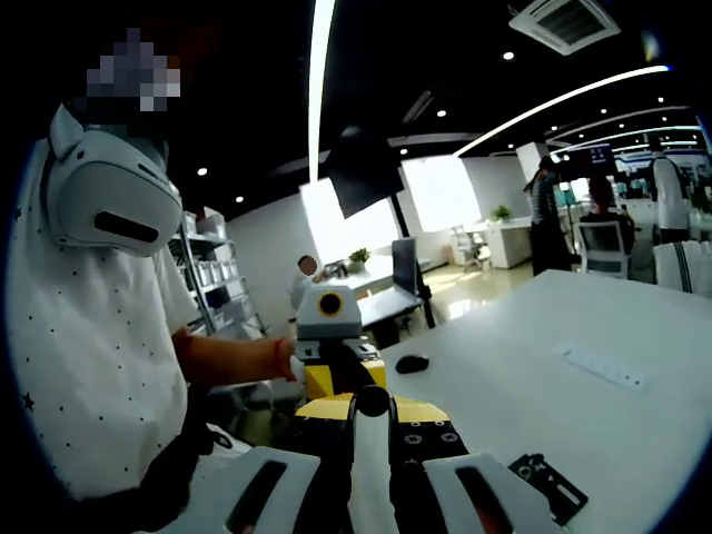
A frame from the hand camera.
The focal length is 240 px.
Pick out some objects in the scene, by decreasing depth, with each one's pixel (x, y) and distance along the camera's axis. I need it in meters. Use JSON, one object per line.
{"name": "white chair", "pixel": [471, 249], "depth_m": 4.093}
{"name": "green potted plant", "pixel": [502, 213], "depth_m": 3.697}
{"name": "white desk", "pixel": [508, 243], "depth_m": 3.409}
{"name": "green potted plant", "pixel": [358, 258], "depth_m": 3.281}
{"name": "white desk", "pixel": [378, 269], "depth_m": 2.919}
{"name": "metal shelf rack", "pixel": [187, 248], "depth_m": 1.536}
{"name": "black office chair", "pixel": [382, 313], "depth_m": 0.914}
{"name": "black computer mouse", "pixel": [408, 364], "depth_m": 0.652}

